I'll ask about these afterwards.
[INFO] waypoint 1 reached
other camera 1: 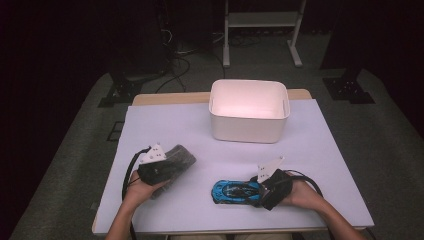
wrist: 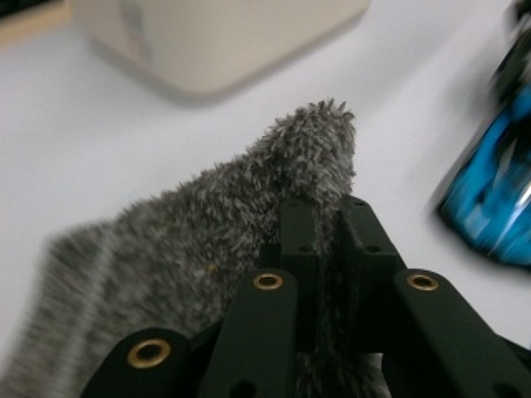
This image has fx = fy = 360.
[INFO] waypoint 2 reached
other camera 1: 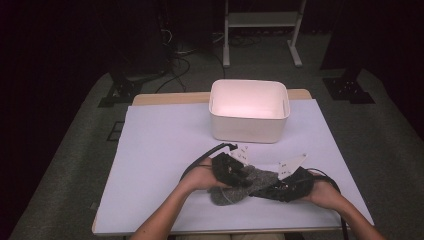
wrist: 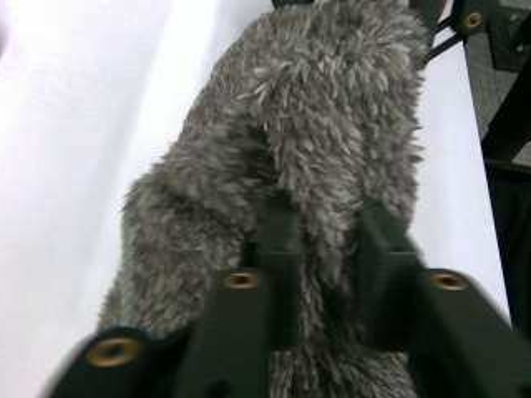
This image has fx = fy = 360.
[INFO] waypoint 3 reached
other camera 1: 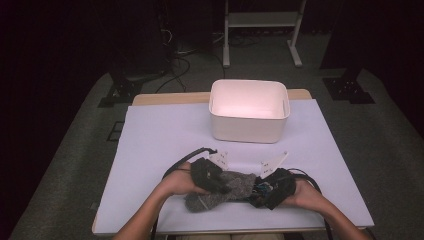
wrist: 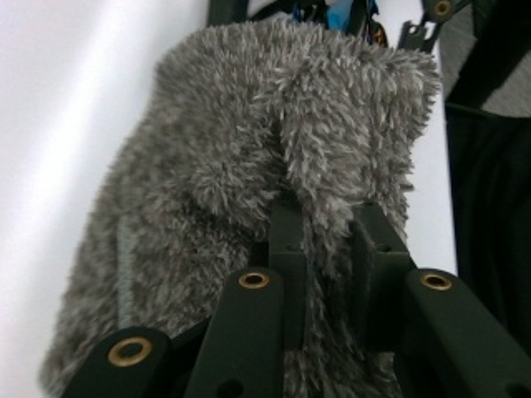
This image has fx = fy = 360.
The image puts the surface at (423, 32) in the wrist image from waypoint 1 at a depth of 0.347 meters.
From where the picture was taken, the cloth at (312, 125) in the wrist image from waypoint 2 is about 0.094 meters away.
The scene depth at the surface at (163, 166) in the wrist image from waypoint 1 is 0.232 meters.
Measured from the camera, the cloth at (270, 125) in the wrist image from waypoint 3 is 0.110 meters away.
